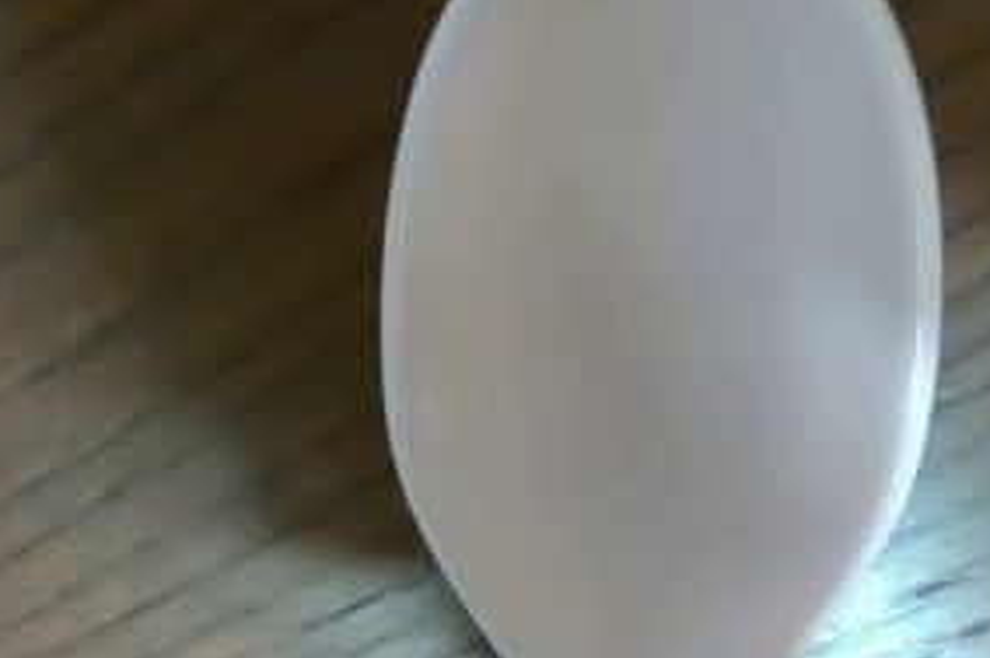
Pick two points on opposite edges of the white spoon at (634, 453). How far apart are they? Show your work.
True size ≈ 3.5 cm
Edge pixels: (397, 453), (918, 453)
Size in pixels = 918 - 397 = 521 px
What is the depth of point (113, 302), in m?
0.075
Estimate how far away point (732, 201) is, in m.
0.067
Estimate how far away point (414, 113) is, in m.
0.067
